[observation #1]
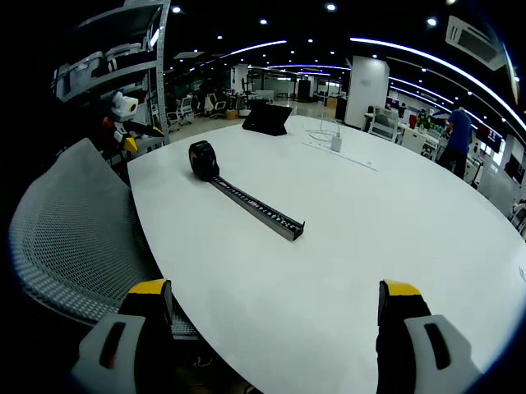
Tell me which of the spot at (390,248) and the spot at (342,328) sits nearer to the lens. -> the spot at (342,328)
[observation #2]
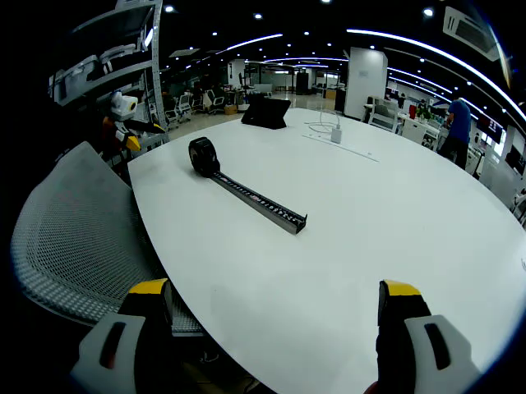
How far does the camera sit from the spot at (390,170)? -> ~42.8 cm
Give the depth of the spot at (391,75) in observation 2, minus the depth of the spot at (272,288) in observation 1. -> 350.6 cm
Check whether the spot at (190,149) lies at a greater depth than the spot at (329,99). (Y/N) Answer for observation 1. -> N
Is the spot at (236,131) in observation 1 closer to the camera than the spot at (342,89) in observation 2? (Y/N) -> Y
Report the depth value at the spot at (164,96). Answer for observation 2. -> ~352.3 cm
